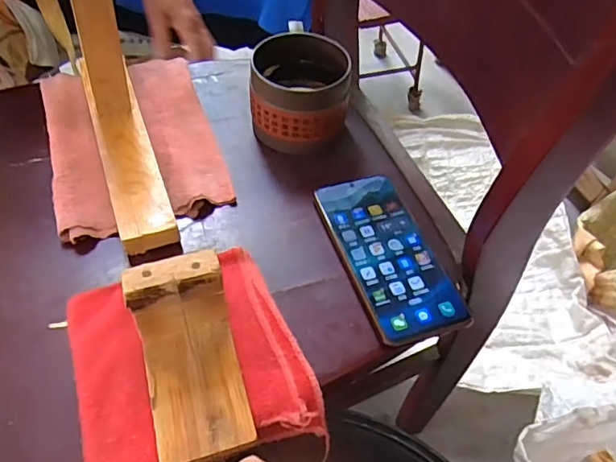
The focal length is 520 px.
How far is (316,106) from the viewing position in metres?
0.478

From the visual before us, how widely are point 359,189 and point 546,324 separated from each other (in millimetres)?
559

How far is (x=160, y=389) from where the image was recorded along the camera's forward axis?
1.129 feet

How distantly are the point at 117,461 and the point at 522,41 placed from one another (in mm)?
381

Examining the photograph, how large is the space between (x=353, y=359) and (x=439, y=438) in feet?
1.667

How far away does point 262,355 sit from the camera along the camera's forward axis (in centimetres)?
37.8

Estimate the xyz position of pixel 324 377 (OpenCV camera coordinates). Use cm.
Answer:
(1.2, 10.7, 38.1)

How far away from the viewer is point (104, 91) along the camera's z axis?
19.31 inches

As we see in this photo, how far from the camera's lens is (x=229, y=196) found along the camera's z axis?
1.555ft

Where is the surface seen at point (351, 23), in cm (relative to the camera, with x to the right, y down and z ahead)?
(4.8, -23.1, 58.1)

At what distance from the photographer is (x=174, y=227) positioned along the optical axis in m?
0.432

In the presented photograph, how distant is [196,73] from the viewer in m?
0.596

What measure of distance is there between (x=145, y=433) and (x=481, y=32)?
14.93 inches

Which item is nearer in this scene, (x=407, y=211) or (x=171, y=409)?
(x=171, y=409)

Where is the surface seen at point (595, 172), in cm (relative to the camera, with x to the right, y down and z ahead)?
(54.0, -11.0, 98.0)

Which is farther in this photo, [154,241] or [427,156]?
[427,156]

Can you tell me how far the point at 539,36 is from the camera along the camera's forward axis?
33.6cm

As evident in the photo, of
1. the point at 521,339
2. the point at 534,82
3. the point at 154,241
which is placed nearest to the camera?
the point at 534,82

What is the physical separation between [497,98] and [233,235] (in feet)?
0.782

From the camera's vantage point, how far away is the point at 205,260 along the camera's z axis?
33.3cm

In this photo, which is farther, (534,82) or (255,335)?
(255,335)

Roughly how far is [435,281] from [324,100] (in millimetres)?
192

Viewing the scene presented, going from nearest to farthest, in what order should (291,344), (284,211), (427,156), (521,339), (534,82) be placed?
(534,82)
(291,344)
(284,211)
(521,339)
(427,156)
